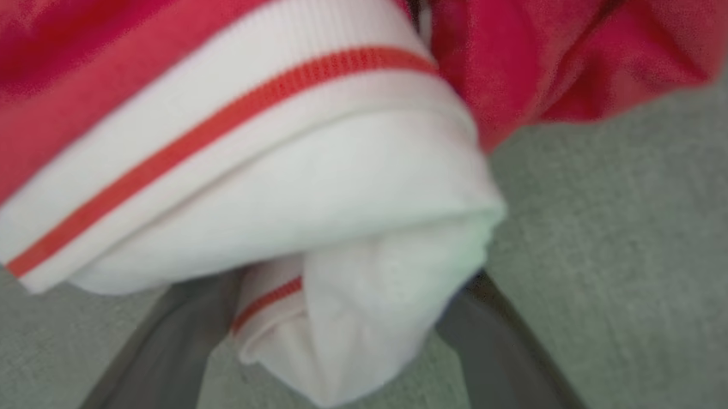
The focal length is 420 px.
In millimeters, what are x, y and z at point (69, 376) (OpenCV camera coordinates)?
(-85, 50, 112)

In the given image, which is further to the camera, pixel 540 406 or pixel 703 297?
pixel 703 297

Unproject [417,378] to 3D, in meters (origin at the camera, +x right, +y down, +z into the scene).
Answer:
(0.012, 0.041, 0.100)

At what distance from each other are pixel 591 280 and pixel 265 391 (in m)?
0.080

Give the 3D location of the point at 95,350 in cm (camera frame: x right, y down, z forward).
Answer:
(-7.4, 4.0, 10.8)

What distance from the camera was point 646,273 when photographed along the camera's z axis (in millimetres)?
91

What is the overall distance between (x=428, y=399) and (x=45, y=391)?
0.111 meters

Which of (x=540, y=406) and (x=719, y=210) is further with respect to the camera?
(x=719, y=210)

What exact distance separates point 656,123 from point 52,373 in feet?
0.536

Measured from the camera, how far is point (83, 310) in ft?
0.347

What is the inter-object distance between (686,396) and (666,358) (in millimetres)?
11

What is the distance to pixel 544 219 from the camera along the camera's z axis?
3.50 inches

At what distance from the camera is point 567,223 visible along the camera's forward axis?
89 millimetres

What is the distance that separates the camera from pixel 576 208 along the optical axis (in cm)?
8.8

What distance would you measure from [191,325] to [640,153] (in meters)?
0.092

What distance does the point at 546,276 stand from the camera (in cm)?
9.2

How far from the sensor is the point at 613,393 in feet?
0.321

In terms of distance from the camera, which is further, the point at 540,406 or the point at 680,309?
the point at 680,309

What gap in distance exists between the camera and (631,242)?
89 mm

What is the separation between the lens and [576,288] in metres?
0.092
